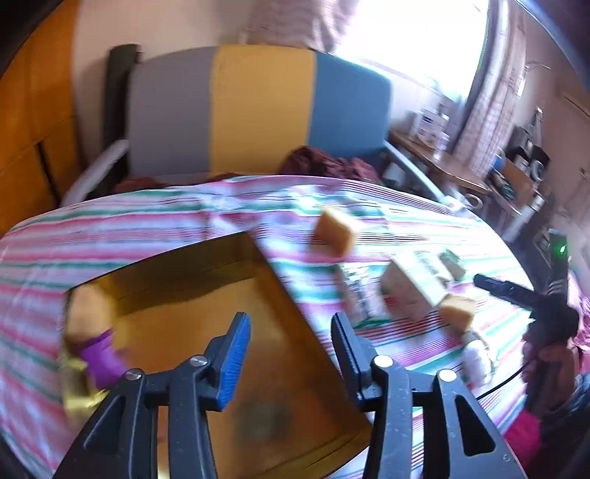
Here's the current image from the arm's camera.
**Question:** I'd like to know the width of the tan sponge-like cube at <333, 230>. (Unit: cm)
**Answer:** 7.0

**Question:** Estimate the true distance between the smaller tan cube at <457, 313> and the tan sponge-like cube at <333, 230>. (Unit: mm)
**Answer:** 242

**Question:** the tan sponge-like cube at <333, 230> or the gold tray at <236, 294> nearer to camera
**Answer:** gold tray

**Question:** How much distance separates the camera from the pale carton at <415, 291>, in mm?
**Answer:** 280

